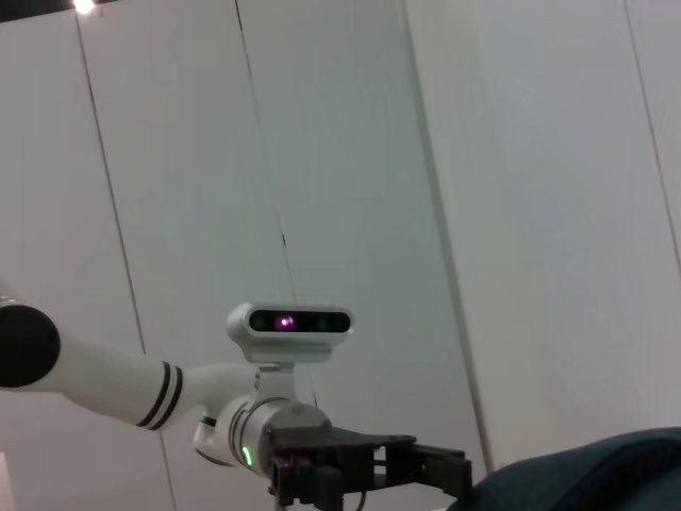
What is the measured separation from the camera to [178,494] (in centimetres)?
137.4

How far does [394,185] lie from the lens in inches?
54.16

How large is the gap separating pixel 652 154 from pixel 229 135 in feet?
3.001

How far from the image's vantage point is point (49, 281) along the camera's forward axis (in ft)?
4.437

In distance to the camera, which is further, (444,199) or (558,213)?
(444,199)

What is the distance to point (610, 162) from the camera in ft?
2.422

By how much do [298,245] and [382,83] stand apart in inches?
15.33

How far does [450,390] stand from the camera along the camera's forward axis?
1.369 m

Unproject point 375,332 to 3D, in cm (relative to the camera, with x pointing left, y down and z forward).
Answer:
(-5.8, 16.1, 137.7)

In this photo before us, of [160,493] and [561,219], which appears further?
[160,493]

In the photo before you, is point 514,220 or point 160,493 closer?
point 514,220

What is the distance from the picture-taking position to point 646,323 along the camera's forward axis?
2.383 feet

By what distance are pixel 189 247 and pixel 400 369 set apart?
0.517 m

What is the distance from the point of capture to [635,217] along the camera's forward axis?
71.0 cm

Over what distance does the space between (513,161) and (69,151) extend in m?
0.915

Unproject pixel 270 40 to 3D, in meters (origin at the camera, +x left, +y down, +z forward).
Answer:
(0.164, -0.461, 1.380)

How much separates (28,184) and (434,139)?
0.844 meters

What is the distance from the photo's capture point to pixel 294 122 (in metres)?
1.375

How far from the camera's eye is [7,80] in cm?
135.1

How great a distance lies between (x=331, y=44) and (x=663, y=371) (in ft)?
3.167

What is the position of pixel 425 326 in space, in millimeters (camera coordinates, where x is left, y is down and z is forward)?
(-165, 147, 1374)
